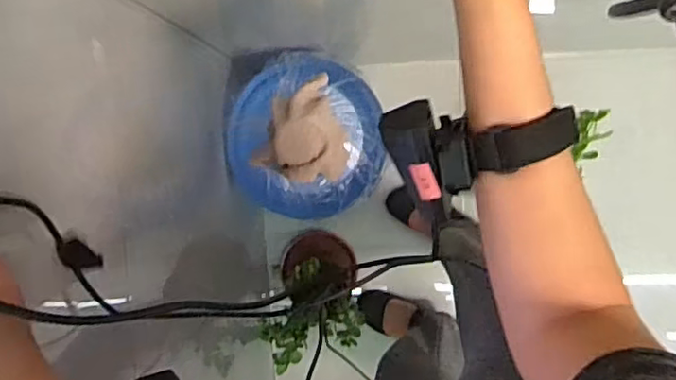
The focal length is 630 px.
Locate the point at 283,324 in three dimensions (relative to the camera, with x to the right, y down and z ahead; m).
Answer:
(-0.102, 0.249, 1.152)

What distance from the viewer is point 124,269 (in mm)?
902

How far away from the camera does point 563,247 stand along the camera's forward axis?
0.36 metres

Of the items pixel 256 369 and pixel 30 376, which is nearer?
pixel 30 376

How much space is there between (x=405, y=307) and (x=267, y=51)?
0.61 meters

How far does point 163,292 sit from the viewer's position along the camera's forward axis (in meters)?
0.99

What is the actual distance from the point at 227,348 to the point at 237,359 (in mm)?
34

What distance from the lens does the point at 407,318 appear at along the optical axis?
50.88 inches

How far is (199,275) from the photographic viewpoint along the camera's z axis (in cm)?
105.3

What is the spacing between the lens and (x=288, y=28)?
3.187 ft

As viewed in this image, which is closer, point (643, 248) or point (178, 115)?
point (178, 115)

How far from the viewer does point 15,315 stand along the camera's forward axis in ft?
1.03

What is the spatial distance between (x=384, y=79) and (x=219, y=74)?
37.5 centimetres

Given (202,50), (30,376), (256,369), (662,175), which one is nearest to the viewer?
(30,376)

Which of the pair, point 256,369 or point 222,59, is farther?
point 256,369

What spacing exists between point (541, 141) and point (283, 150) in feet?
1.83

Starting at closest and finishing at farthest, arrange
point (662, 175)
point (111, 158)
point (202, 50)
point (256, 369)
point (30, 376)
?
point (30, 376) < point (111, 158) < point (202, 50) < point (256, 369) < point (662, 175)

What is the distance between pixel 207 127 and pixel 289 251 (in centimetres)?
41.1

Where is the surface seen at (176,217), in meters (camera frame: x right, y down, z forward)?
(-0.253, 0.044, 0.978)

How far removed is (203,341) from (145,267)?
25.4 centimetres

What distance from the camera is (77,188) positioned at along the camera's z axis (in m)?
0.76

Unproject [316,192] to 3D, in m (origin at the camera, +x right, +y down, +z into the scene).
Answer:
(-0.033, 0.004, 0.934)

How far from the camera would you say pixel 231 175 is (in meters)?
1.02
